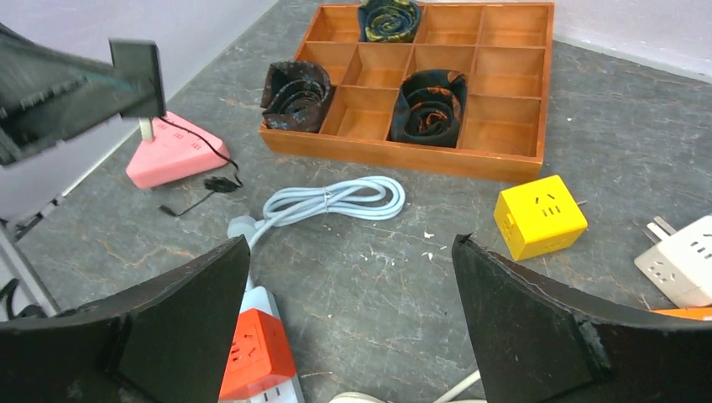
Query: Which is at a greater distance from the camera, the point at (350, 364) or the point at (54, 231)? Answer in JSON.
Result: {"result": "point at (54, 231)"}
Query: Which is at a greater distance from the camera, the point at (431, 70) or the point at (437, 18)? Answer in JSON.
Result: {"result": "point at (437, 18)"}
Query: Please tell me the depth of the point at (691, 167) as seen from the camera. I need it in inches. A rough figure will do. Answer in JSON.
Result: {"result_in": 15}
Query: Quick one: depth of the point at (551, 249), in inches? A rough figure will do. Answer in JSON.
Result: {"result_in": 14}
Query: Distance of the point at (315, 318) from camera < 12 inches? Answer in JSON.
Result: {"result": false}
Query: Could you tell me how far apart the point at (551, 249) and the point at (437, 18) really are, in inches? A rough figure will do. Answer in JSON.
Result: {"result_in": 15}
